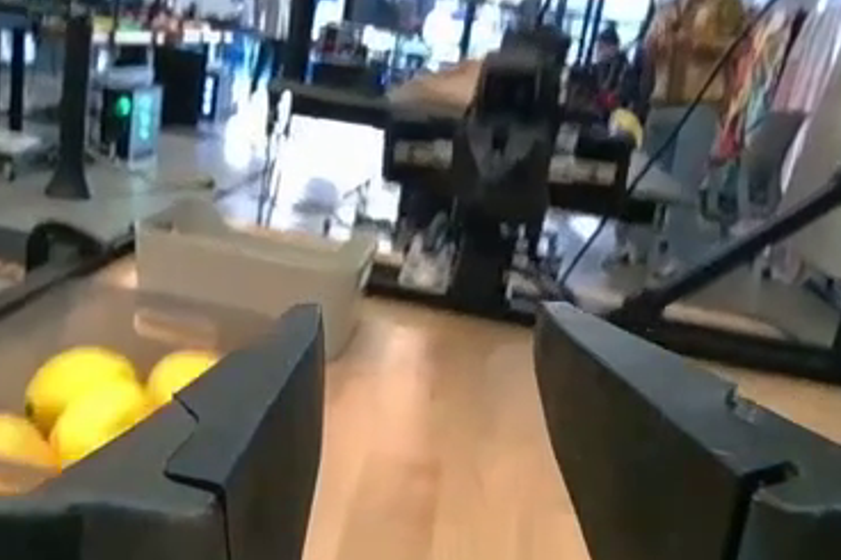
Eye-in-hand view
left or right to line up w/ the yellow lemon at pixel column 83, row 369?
Left!
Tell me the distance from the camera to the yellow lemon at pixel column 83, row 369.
I'd estimate 41.8 cm.
